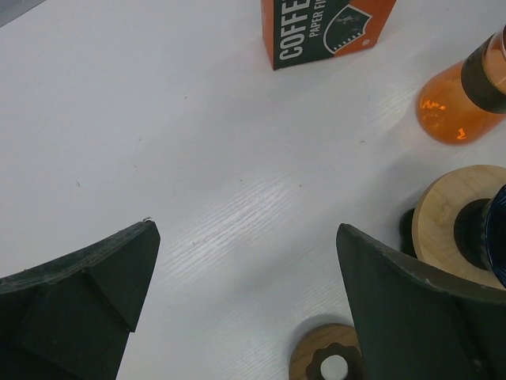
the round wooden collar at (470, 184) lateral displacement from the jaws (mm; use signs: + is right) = 187
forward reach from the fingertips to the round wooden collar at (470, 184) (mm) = 92
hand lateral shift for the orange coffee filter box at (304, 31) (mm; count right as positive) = 52
